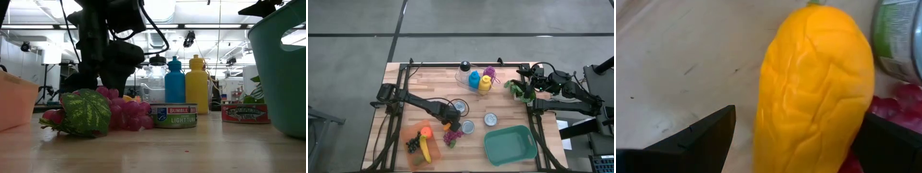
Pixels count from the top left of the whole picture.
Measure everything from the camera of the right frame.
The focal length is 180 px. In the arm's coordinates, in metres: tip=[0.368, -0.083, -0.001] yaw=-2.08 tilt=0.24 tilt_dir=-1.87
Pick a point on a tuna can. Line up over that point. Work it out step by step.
Tuna can: pixel (911, 36)
Going straight down, the gripper lands at: (790, 111)
Gap right in the picture ≈ 0.062 m
Gap up in the picture ≈ 0.045 m
Picture right, in the arm's axes = (cos(yaw), sin(yaw)) = (cos(-2.08), sin(-2.08)) = (-0.487, -0.873)
Picture up, in the arm's axes = (-sin(yaw), cos(yaw)) = (0.873, -0.487)
Move = gap right × picture right + gap up × picture up = 0.062 × (-0.487, -0.873) + 0.045 × (0.873, -0.487) = (0.009, -0.076) m
New position = tip + move = (0.368, -0.083) + (0.009, -0.076) = (0.377, -0.159) m
Length of the move = √(0.009² + (-0.076)²) = 0.077 m
Lined up before the move (within 0.02 m)? 0.077 ≥ 0.02, so no
